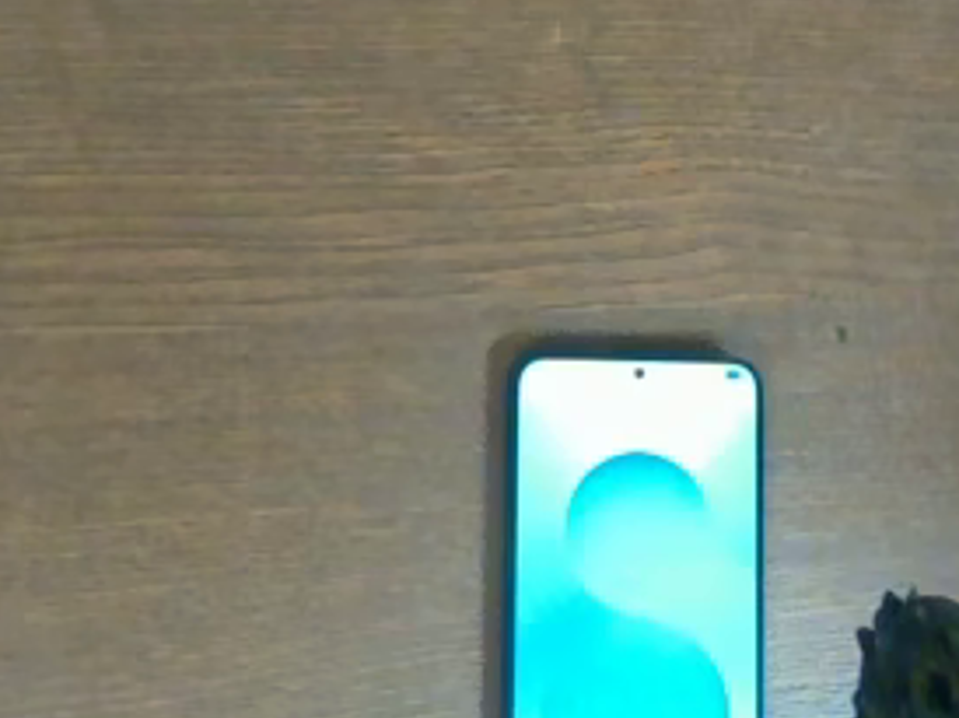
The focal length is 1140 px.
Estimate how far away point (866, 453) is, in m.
0.349
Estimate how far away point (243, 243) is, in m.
0.332
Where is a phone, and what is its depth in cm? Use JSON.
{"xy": [635, 425], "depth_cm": 33.1}
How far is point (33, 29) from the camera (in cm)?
33.0
